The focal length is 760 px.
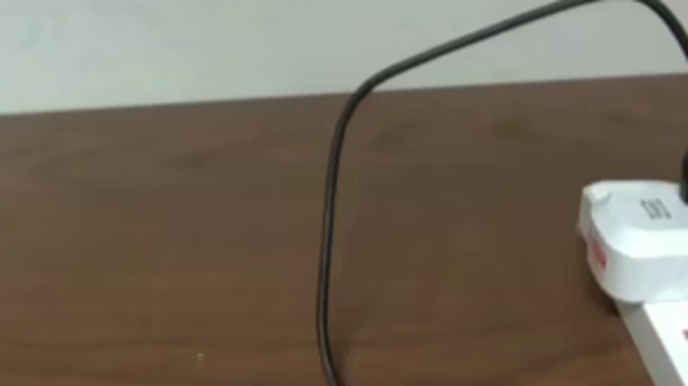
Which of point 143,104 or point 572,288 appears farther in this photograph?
point 143,104

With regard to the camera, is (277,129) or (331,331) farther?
(277,129)

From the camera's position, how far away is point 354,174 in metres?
0.496

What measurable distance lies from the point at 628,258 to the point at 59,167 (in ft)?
1.282

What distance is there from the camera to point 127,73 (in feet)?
1.997

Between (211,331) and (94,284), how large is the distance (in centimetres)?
8.6

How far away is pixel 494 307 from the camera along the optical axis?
0.371m

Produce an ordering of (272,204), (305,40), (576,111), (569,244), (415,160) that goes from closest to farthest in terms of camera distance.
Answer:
(569,244) → (272,204) → (415,160) → (576,111) → (305,40)

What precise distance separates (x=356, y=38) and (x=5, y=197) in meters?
0.281

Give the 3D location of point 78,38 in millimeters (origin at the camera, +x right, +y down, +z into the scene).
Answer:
(-210, -122, 595)

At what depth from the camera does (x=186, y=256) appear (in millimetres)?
429

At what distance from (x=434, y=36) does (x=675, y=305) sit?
317mm

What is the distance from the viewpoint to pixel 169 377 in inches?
13.53

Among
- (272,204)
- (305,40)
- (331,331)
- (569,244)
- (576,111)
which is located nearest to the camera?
(331,331)

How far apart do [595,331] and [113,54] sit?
42.7 centimetres

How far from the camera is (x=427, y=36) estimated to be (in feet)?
1.928

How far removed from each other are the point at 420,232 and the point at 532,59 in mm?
240

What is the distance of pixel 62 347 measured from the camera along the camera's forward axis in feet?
1.204

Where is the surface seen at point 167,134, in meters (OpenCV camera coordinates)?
(-0.134, -0.044, 0.571)

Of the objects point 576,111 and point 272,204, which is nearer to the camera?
point 272,204

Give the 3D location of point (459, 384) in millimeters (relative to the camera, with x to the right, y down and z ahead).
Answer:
(50, 83, 329)

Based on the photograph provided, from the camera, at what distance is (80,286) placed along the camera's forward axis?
0.411m

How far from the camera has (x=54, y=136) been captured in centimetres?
58.3
